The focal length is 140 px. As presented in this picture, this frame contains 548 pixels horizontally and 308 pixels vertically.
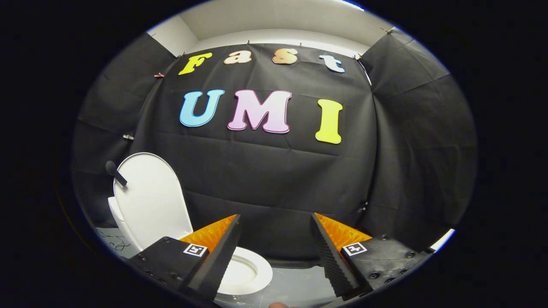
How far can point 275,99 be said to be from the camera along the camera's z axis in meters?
0.754

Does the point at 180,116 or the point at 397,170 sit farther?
the point at 180,116

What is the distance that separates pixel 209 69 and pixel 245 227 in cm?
136.4

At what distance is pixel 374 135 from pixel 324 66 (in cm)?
66.8

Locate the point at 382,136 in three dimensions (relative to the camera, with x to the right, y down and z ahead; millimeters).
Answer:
(635, -164, 671)

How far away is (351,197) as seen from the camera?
697 mm

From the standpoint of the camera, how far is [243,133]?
29.35 inches

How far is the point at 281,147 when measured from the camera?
2.398 feet

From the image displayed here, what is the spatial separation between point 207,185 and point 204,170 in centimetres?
10.4

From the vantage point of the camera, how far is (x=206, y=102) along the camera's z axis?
30.79 inches

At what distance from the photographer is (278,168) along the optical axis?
0.723m

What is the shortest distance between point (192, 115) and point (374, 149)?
120.4cm

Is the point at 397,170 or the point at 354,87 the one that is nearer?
the point at 397,170

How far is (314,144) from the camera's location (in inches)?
28.58

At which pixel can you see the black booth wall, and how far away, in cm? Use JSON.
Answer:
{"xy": [274, 179], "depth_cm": 71.9}

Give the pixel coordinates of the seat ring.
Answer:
(250, 273)

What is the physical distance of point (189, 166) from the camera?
74.3 centimetres

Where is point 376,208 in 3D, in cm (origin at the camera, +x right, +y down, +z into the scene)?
(56.9, 32.3, 61.4)
